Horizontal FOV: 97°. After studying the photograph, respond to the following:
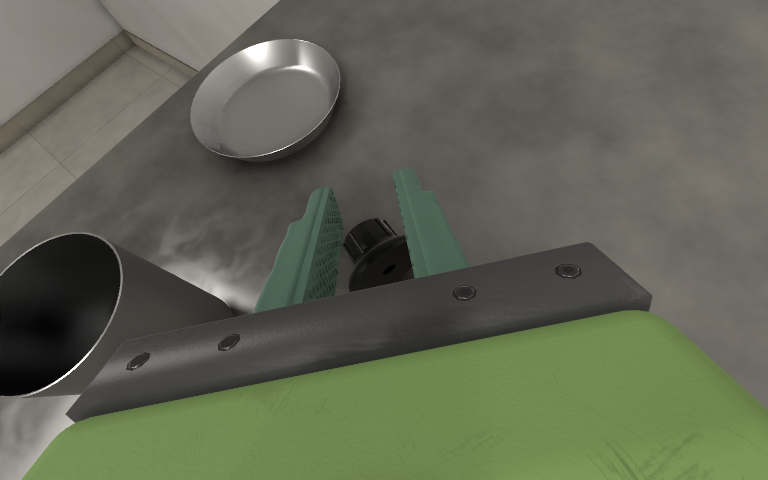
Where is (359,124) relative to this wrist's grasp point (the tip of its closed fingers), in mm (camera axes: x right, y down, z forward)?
(-12, -77, 110)

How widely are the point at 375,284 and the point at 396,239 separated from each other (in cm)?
3.9

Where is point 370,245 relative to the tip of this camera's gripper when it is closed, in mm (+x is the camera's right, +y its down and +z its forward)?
(1, 25, 10)

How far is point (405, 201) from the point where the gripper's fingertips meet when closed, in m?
0.047

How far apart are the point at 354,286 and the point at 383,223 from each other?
1.70 inches

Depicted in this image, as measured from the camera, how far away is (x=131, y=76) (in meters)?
1.701

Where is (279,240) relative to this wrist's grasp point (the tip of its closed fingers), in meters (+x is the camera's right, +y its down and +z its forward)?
(-0.070, 0.022, 0.076)

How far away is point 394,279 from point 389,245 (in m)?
0.048

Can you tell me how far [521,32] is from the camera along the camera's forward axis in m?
0.309

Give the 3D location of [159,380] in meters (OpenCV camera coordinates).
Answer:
(-0.044, 0.028, 0.067)

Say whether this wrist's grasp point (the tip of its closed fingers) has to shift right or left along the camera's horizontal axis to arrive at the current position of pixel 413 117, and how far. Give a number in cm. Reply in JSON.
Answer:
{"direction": "right", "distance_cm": 3.4}

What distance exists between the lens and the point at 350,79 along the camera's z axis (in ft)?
1.044

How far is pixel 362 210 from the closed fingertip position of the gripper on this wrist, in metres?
0.076

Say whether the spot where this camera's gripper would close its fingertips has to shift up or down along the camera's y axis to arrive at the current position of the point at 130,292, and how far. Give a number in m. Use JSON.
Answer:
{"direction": "down", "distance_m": 0.045}

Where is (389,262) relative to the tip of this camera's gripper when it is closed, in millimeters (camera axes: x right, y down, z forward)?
(12, 35, 11)

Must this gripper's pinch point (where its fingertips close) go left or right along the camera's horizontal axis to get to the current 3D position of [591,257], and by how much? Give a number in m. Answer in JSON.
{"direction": "right", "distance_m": 0.051}

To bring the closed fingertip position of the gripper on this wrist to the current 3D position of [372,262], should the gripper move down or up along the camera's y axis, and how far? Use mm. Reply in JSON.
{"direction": "down", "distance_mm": 34}

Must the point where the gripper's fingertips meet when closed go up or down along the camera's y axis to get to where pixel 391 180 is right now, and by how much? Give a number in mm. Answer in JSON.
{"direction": "up", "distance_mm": 24}

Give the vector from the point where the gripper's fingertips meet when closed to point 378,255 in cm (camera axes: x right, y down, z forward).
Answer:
(0.6, 3.0, -0.4)

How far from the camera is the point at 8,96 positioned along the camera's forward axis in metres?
1.539
